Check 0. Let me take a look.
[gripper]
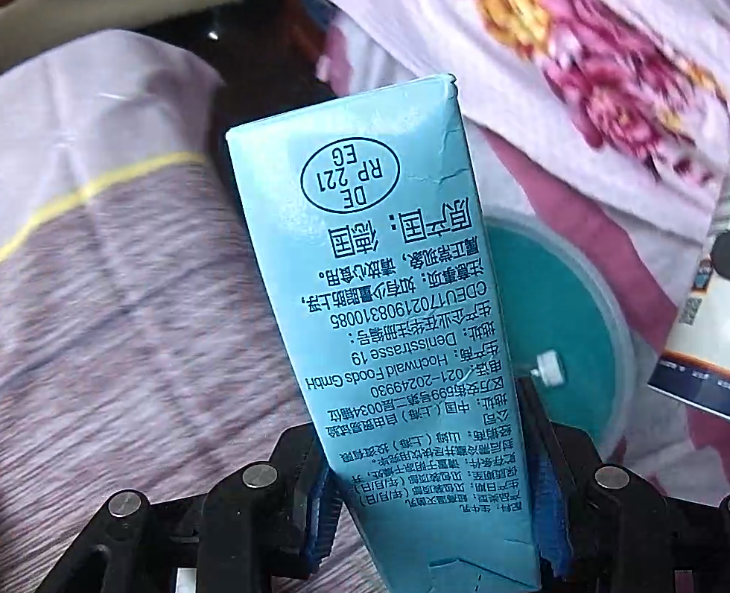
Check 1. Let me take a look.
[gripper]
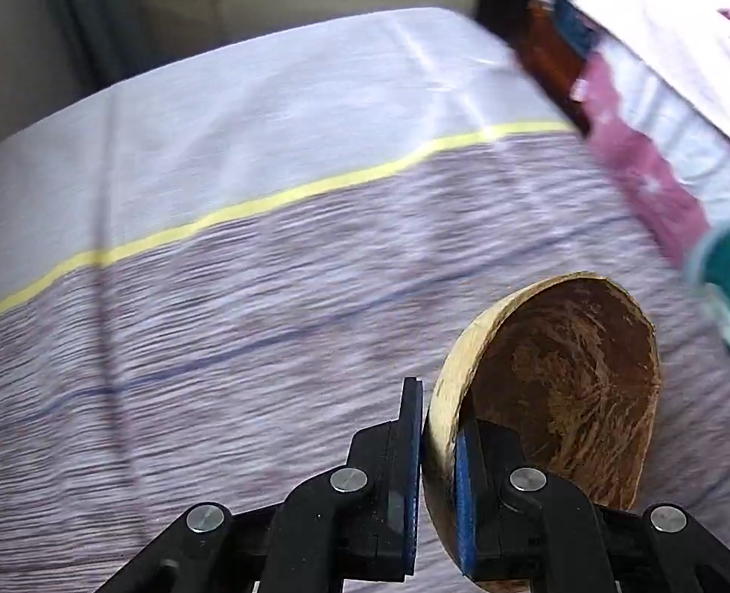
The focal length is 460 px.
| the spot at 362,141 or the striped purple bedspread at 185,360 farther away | The spot at 362,141 |
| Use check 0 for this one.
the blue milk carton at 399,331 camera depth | 3.2in |
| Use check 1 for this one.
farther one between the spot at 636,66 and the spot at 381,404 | The spot at 636,66 |
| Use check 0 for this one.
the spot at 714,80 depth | 11.8in |
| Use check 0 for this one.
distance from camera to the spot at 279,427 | 8.4in |
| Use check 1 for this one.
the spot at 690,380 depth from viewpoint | 7.6in |
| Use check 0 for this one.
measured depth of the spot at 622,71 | 11.4in |
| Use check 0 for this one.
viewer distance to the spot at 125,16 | 31.5in |
